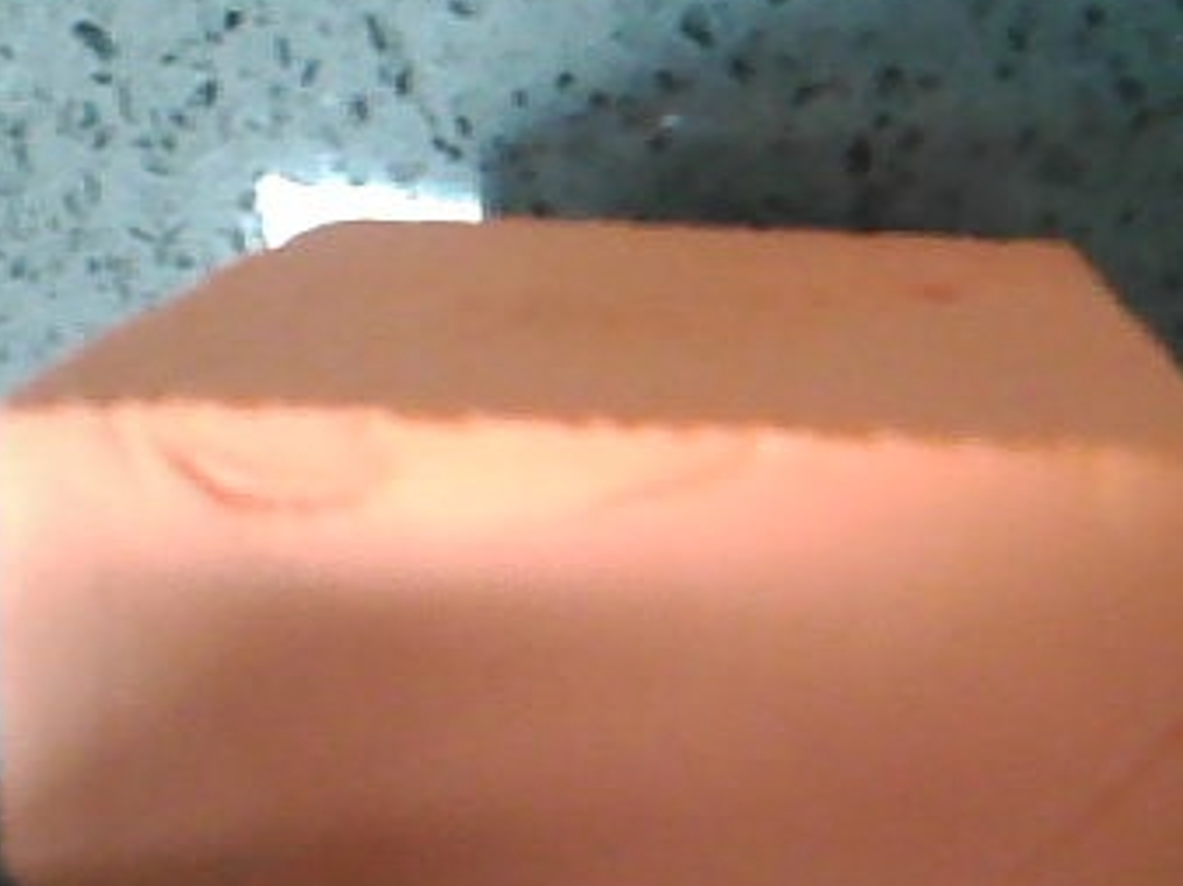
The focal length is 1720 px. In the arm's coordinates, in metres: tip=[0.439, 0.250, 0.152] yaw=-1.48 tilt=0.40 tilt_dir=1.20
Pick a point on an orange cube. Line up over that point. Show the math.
Orange cube: at (617, 695)
Spot straight below the gripper: (677, 772)
Error right in the image ≈ 0.011 m, after correcting for the viewing angle (in raw pixels, the point is left of the landing spot)
Error up in the image ≈ 0.022 m
Image right, in the arm's axes = (cos(yaw), sin(yaw)) = (cos(-1.48), sin(-1.48)) = (0.091, -0.996)
Image up, in the arm's axes = (-sin(yaw), cos(yaw)) = (0.996, 0.091)
Move = error right · image right + error up · image up = 0.011 · (0.091, -0.996) + 0.022 · (0.996, 0.091) = (0.023, -0.009) m
Goal = tip + move = (0.439, 0.250) + (0.023, -0.009) = (0.462, 0.241) m
Length of the move = √(0.023² + (-0.009)²) = 0.025 m
Lined up already (within 0.02 m)? 0.025 ≥ 0.02, so no
